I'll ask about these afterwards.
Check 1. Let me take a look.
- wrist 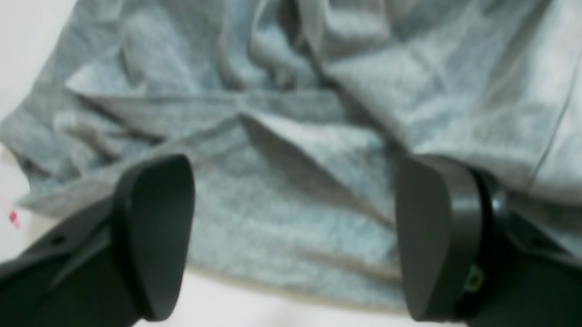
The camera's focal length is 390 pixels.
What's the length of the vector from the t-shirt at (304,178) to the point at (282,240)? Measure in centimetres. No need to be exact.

about 4 cm

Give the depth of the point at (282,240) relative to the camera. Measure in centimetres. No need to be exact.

about 22 cm

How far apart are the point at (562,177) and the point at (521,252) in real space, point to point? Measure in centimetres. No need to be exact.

about 8 cm

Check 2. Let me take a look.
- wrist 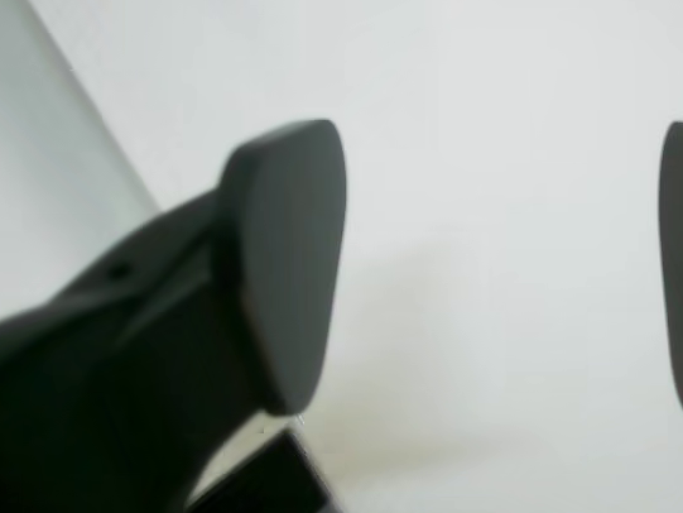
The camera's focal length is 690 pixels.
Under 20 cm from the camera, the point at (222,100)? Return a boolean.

false

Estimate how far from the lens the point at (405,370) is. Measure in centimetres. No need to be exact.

about 36 cm

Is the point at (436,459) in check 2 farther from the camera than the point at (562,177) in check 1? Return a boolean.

true

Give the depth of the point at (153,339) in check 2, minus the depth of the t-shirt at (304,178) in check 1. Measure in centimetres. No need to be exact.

-13 cm

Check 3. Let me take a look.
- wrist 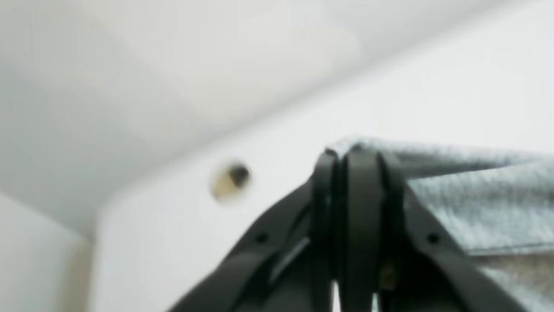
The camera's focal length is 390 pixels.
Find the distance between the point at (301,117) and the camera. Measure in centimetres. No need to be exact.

about 59 cm

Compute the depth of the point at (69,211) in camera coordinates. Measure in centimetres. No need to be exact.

about 71 cm

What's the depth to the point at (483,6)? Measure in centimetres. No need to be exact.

about 54 cm

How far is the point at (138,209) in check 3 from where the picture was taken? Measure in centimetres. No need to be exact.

about 65 cm

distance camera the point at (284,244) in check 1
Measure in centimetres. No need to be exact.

about 22 cm

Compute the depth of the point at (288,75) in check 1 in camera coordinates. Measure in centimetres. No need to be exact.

about 22 cm

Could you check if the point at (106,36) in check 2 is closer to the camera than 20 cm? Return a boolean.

false

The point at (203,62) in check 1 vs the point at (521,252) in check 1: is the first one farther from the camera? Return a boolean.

true

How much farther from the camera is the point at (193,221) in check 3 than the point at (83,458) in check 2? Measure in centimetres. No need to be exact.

49 cm

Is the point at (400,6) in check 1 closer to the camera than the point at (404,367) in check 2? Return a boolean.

true

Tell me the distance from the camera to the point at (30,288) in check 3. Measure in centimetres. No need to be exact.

about 62 cm

